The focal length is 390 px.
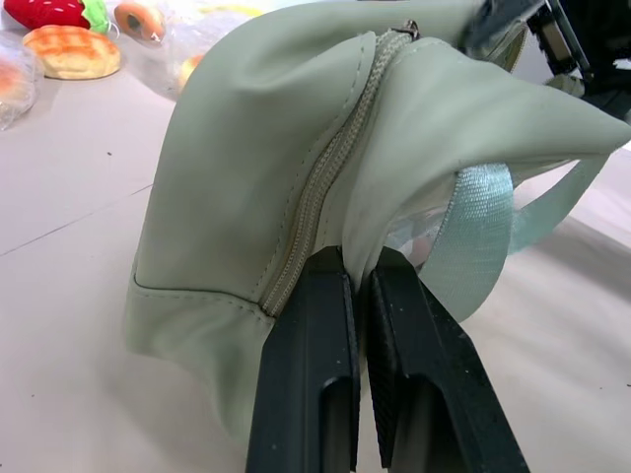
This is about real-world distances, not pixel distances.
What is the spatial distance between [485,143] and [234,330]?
3.51 inches

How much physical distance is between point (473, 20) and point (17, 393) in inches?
9.34

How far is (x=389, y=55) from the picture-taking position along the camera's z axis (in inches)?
3.64

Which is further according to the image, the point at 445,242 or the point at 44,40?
the point at 44,40

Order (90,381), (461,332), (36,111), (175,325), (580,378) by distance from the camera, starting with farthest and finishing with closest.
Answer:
1. (36,111)
2. (580,378)
3. (90,381)
4. (175,325)
5. (461,332)

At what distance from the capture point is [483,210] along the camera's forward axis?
0.282 ft

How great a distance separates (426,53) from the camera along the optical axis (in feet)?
0.30

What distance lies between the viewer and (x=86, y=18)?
44.7 centimetres

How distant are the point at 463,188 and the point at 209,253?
71 millimetres

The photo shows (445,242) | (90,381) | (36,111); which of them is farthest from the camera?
(36,111)

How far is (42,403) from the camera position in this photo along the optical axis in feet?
0.54

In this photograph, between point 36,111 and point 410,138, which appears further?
point 36,111

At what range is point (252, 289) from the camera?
11.6 centimetres

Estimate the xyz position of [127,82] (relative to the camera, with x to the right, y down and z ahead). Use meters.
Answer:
(-0.210, -0.168, 0.419)

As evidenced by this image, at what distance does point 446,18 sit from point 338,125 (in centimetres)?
6.5

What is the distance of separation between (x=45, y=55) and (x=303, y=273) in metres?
0.45

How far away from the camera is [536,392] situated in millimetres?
215

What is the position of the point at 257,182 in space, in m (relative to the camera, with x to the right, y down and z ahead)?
(-0.016, -0.014, 0.104)

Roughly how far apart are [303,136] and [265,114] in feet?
0.04

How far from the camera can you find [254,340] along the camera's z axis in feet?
0.39

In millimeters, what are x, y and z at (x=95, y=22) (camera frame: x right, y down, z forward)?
(-268, -255, 455)

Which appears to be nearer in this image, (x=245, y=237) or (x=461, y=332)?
(x=461, y=332)

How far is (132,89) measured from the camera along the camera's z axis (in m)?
0.41
